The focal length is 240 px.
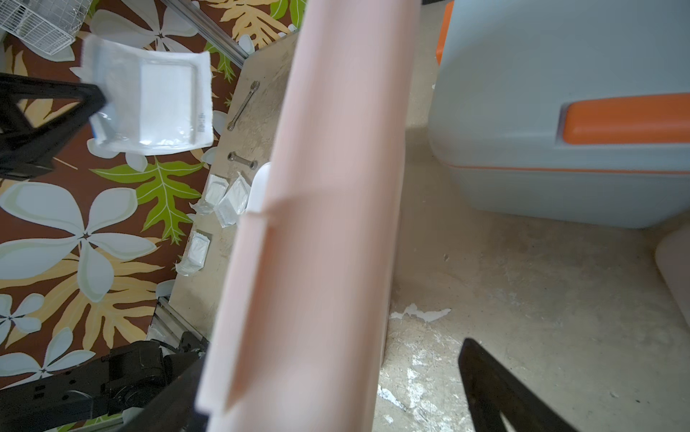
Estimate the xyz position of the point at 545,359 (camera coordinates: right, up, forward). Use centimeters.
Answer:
(17.9, -11.8, 21.3)

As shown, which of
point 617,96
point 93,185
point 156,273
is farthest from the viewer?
point 156,273

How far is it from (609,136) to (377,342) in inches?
5.43

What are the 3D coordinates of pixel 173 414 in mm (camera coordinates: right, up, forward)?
(-45, -49, 64)

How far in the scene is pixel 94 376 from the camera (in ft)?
1.165

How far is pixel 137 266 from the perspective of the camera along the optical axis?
63.6 centimetres

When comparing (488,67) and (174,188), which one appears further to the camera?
(174,188)

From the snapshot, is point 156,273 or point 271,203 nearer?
point 271,203

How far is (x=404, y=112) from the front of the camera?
0.245 feet

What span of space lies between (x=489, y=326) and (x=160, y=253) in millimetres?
788

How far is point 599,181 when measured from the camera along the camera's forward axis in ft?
0.457

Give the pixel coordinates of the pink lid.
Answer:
(317,224)

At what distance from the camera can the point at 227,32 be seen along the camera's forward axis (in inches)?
29.02

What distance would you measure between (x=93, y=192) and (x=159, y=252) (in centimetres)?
19.6

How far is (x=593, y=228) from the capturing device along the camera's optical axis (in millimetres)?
216

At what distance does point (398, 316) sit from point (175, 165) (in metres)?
0.715

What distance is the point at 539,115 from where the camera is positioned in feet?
0.410

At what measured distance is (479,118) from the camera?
0.143m
